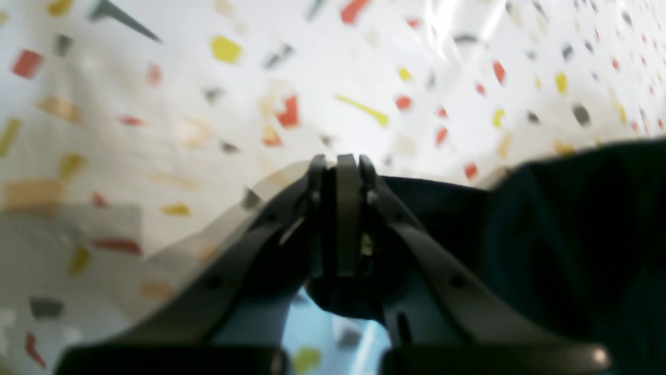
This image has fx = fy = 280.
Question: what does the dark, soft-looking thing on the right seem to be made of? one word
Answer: fabric

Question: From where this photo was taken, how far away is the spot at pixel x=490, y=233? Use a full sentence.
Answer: The spot at pixel x=490, y=233 sits 5.6 inches from the camera.

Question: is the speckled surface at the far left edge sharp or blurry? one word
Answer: blurry

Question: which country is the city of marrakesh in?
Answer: morocco

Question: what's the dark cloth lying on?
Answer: the dark cloth is on a white surface with colourful speckles.

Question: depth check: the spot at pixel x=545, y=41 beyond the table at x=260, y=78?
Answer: Yep

